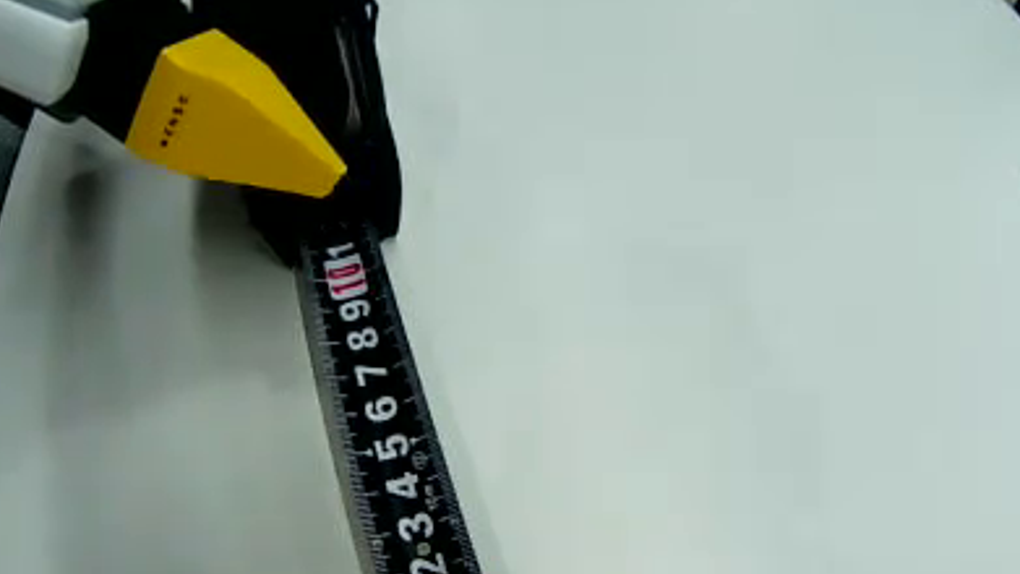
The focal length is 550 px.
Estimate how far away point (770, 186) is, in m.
0.177
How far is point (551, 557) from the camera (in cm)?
13.2
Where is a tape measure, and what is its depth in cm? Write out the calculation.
Position in the image: (413, 543)
Edge pixels: (336, 463), (433, 433)
Apparent span = √((433 − 336)² + (463 − 433)²) = 102 px
True span ≈ 2.4 cm
Distance = focal length × true span / apparent span = 550 × 2.4 / 102 = 12.9 cm
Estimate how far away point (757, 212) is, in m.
0.171
